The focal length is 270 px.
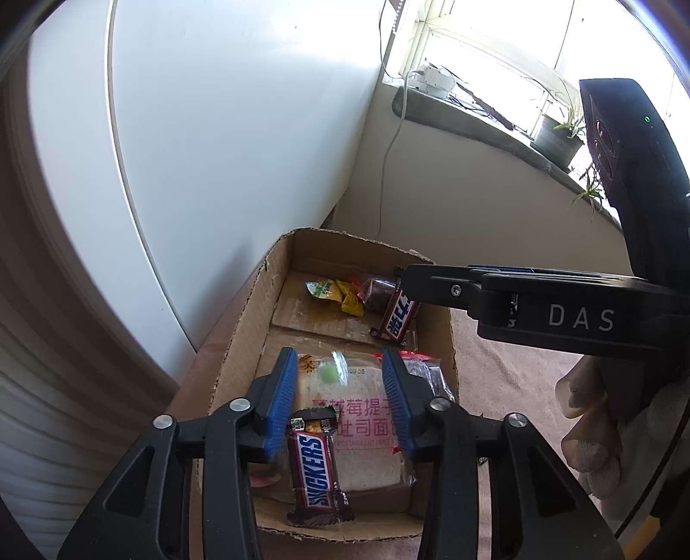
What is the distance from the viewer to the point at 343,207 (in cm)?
76.4

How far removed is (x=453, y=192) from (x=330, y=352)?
57.4 centimetres

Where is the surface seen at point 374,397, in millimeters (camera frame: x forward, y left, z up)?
(183, -25, -82)

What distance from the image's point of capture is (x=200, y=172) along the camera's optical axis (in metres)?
0.15

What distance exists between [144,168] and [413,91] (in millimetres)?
624

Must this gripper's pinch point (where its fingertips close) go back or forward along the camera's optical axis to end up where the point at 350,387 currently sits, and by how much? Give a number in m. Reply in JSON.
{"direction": "forward", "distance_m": 0.057}

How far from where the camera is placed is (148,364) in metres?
0.15

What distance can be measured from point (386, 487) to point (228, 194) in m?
0.26

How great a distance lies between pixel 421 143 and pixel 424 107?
0.10m

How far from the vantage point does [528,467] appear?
0.04 metres

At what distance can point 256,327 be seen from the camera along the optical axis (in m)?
0.22

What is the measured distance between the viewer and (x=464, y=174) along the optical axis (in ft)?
1.90

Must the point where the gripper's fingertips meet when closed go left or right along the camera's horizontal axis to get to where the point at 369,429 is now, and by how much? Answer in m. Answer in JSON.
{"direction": "right", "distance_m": 0.021}

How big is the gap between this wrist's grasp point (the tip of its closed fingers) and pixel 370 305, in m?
0.15

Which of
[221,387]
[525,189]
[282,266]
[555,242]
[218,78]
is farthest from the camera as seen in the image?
[555,242]

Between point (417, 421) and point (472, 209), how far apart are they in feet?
2.29

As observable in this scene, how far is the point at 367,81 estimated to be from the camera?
42.3 centimetres

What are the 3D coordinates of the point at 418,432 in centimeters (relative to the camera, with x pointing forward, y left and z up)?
(7.1, -2.5, -4.6)

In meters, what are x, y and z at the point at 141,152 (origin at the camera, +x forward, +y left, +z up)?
(0.091, 0.098, 0.066)

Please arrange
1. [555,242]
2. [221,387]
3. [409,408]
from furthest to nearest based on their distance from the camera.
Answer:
1. [555,242]
2. [221,387]
3. [409,408]

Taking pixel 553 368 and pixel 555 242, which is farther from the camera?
pixel 555 242

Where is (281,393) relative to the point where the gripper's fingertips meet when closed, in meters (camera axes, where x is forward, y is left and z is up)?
(-0.044, 0.020, -0.003)

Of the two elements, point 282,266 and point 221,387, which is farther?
point 282,266

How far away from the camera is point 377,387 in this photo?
0.19m

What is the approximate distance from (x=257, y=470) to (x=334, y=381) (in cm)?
9.4

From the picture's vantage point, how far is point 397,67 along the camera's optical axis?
48.3cm

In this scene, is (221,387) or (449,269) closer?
(449,269)
